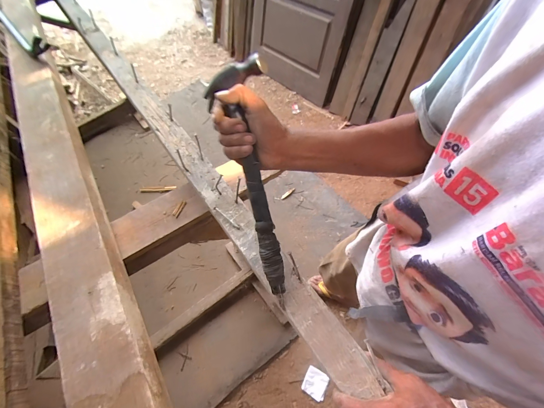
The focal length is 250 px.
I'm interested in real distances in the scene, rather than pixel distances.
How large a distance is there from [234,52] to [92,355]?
6.983 feet

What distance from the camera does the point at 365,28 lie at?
1.267m

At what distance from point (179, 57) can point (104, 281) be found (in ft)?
8.016

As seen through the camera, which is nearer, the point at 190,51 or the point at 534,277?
the point at 534,277

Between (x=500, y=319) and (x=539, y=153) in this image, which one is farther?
(x=500, y=319)

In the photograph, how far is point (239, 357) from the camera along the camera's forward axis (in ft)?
3.402

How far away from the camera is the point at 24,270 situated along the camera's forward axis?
0.519 meters

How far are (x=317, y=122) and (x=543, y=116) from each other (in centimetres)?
168.2

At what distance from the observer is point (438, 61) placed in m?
1.181

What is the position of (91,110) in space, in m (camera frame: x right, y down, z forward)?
(-1.398, -0.725, 1.901)

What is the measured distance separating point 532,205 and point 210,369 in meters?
1.172

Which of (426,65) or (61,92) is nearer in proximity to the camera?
(61,92)

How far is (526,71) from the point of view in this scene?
0.575ft

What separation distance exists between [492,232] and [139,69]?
2.812 metres

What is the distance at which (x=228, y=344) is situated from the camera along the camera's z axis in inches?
42.01

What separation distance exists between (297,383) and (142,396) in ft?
2.759

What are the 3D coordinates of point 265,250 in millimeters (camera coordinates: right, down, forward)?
(-9, 68, 353)

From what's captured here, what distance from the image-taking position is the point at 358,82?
144.0cm

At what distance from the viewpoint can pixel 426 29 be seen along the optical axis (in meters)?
1.135

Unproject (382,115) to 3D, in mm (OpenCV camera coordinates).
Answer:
(667, -537, 1477)

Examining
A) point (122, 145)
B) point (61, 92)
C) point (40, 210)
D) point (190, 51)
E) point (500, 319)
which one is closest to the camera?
point (500, 319)

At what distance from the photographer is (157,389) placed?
1.258ft

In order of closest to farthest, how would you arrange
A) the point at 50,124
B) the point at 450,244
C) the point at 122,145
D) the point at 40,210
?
the point at 450,244 < the point at 40,210 < the point at 50,124 < the point at 122,145
